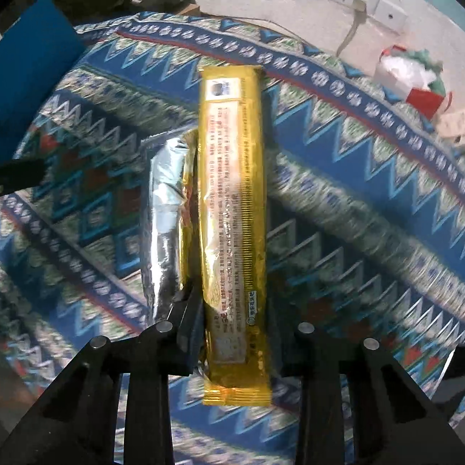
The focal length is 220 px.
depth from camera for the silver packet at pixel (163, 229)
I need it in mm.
111 millimeters
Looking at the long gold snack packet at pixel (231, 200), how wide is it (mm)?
32 millimeters
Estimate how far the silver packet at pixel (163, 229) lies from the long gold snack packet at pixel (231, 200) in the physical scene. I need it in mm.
38 millimeters
